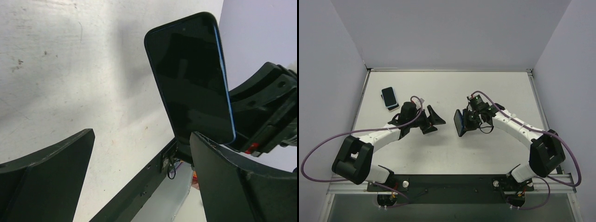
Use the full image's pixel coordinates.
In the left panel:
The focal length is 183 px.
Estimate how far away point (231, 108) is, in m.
0.19
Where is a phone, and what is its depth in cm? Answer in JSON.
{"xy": [190, 79], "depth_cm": 19.5}
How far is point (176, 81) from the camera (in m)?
0.20
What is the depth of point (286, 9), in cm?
54.1
